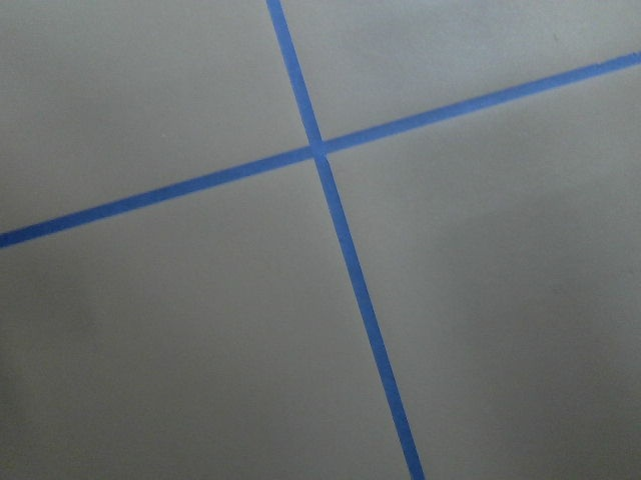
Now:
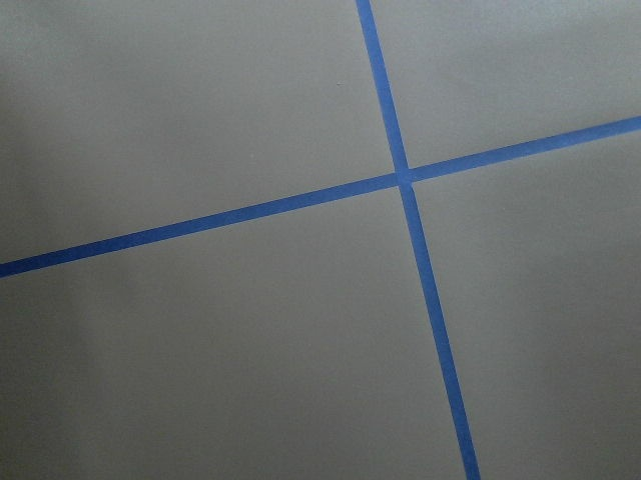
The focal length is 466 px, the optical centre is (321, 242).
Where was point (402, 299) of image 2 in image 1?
[324, 270]
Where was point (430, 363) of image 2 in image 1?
[356, 331]
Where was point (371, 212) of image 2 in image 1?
[288, 186]
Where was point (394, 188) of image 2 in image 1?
[309, 161]
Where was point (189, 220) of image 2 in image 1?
[102, 205]
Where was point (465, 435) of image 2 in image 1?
[395, 399]
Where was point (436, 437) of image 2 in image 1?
[367, 404]
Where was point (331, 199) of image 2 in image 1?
[247, 175]
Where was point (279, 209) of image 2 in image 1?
[195, 188]
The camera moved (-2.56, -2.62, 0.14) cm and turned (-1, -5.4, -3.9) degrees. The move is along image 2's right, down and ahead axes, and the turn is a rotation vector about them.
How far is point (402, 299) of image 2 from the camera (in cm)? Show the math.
In image 1: (324, 270)
Lens distortion: small
With the camera's turn undone = (324, 270) rotated by (1, 5.4, 3.9) degrees = (366, 264)
Disparity in x = 366 - 402 = -36 px
Pixels from centre = 366 - 321 = 45 px
Depth = (focal length * move right - pixels from centre * move ahead) / disparity = (466 * (-2.56) - 45 * 0.14) / (-36) = (-1192.96 - 6.3) / (-36) = -1199.26 / (-36) = 33.3 cm
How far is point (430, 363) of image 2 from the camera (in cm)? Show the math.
In image 1: (356, 331)
Lens distortion: small
With the camera's turn undone = (356, 331) rotated by (1, 5.4, 3.9) degrees = (394, 327)
Disparity in x = 394 - 430 = -36 px
Pixels from centre = 394 - 321 = 73 px
Depth = (focal length * move right - pixels from centre * move ahead) / disparity = (466 * (-2.56) - 73 * 0.14) / (-36) = (-1192.96 - 10.22) / (-36) = -1203.18 / (-36) = 33.4 cm
